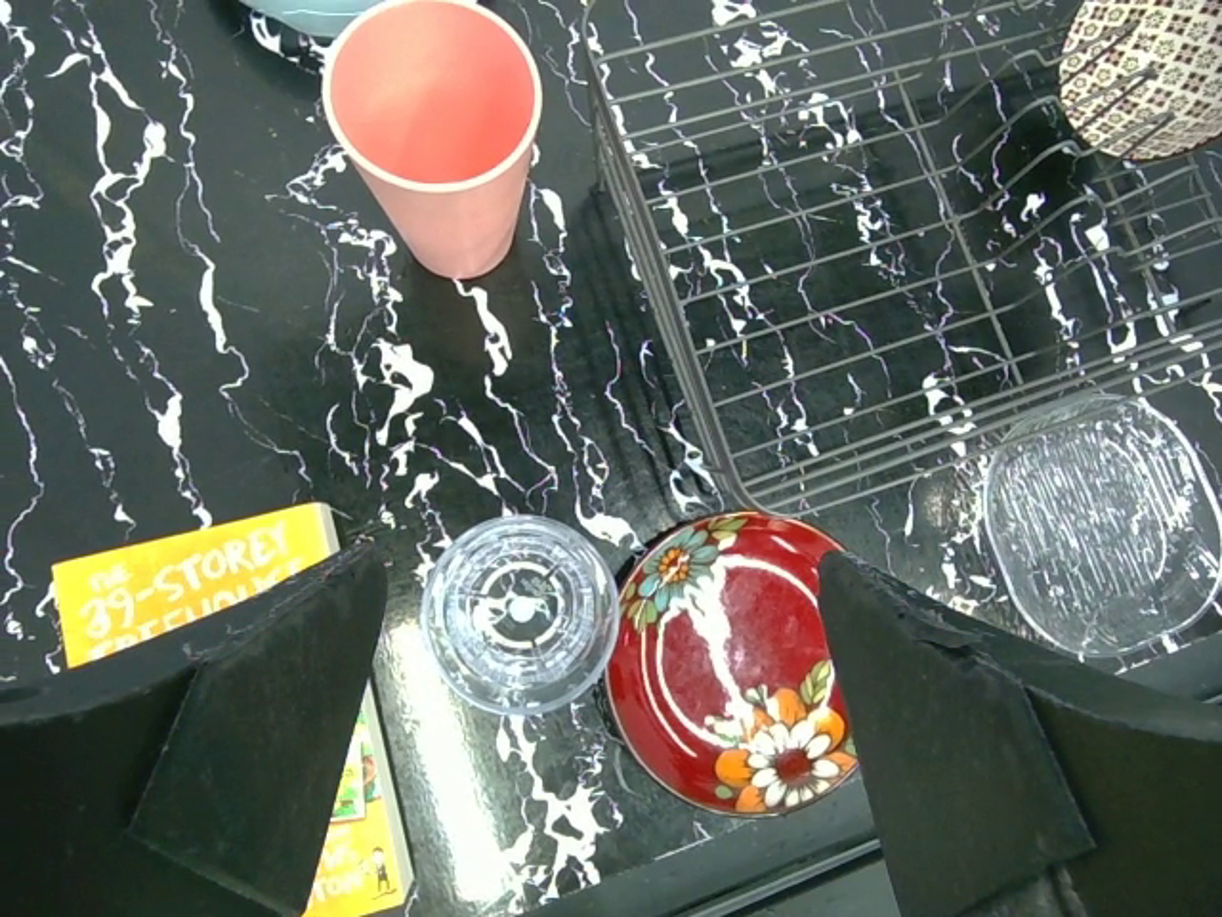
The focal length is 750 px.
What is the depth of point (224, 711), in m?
0.086
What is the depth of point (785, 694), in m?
0.404
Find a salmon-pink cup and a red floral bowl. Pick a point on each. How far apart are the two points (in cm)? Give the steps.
Salmon-pink cup: pixel (430, 85), depth ~ 34.3 cm
Red floral bowl: pixel (728, 705), depth ~ 40.0 cm
Gap in the image plane ~ 33.9 cm
Depth gap = 40.0 - 34.3 = 5.7 cm
Total distance = sqrt(gap in the image plane**2 + depth gap**2) = sqrt(33.9**2 + 5.7**2) = 34.4 cm
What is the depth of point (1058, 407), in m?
0.454
